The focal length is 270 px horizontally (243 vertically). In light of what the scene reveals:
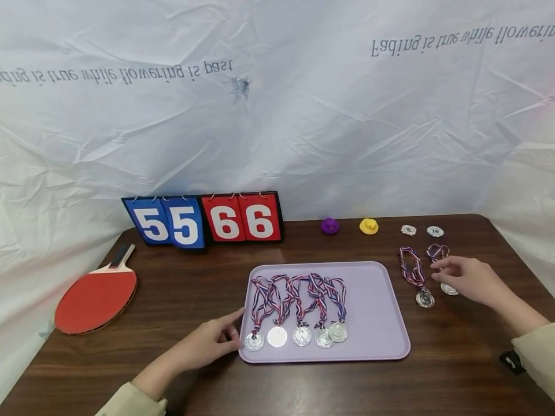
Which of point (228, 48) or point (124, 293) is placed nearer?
point (228, 48)

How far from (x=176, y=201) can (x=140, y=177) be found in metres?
0.09

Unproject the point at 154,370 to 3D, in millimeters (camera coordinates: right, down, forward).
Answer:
(-165, 245, 380)

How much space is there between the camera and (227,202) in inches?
24.60

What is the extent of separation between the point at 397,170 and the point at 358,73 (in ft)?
0.86

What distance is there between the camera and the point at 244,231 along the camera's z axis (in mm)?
666

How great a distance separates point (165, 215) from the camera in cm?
65.6

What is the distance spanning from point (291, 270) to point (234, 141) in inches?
13.23

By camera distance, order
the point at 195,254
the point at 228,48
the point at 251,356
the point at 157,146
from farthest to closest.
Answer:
the point at 195,254
the point at 157,146
the point at 251,356
the point at 228,48

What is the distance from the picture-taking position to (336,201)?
2.174 ft

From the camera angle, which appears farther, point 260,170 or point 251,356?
point 260,170

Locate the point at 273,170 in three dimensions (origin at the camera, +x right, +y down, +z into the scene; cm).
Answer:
(-0.7, -9.3, 59.5)

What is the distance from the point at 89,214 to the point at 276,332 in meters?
0.53

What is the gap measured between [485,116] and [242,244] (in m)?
0.62

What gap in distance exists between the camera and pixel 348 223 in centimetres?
71.9

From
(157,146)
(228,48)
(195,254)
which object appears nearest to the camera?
(228,48)

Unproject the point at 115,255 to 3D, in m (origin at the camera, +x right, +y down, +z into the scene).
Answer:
(-0.398, 0.130, 0.698)

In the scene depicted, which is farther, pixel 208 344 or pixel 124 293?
pixel 124 293

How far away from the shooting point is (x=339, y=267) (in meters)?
0.59

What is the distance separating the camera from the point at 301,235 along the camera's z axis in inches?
28.26

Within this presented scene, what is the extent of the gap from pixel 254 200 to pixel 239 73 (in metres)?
0.28

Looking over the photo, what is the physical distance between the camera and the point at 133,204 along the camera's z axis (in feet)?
2.13

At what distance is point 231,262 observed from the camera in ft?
2.17
